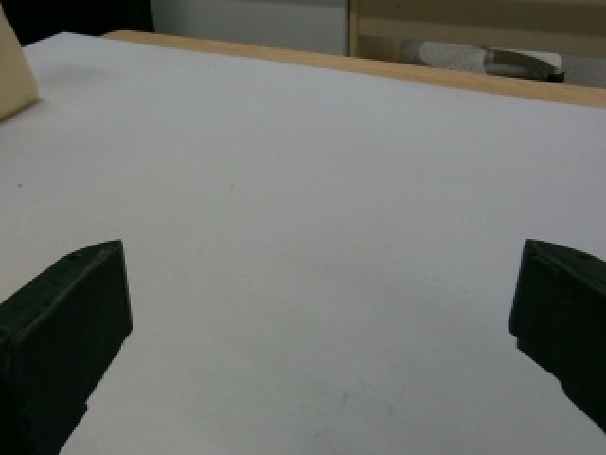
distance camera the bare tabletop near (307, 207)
Roughly 26.0 centimeters from the viewpoint.
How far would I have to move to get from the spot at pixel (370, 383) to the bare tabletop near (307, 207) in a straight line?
About 12.0 centimeters, straight-line.
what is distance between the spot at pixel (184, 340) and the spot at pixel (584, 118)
Close to 33.2 centimeters.
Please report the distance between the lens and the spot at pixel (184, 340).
19.0 centimeters, roughly.
